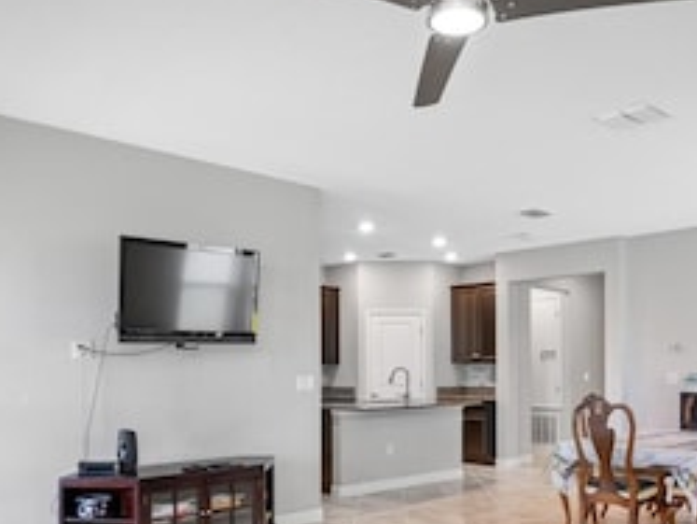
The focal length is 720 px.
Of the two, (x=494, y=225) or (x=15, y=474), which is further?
(x=494, y=225)

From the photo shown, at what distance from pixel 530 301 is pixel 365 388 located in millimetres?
2439

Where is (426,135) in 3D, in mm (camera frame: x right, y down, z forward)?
(485, -727, 4563)

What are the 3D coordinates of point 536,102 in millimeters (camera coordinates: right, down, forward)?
(1003, -811, 3991)

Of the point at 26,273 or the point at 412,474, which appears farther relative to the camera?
the point at 412,474

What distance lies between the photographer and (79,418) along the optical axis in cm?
436

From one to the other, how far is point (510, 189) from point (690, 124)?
1665 millimetres

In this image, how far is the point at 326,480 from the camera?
6.72 meters

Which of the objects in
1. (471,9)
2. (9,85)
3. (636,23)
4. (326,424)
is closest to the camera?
(471,9)

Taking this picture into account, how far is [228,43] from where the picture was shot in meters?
3.35

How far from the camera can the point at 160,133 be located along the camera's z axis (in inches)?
180

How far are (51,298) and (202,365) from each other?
3.59 ft

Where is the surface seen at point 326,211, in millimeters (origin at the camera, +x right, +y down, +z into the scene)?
(-195, -399, 6626)

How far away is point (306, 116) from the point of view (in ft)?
13.9

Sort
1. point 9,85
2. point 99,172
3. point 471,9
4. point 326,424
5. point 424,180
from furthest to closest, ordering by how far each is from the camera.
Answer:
1. point 326,424
2. point 424,180
3. point 99,172
4. point 9,85
5. point 471,9

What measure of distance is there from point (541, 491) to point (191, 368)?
3906 mm

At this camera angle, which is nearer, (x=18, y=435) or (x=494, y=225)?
(x=18, y=435)

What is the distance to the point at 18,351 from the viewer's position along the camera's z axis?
165 inches

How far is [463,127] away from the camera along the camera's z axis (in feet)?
14.4

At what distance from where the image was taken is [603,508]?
4.85 meters

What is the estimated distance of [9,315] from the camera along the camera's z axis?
4.19 meters

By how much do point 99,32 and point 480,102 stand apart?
190cm

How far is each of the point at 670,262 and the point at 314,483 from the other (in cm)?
450
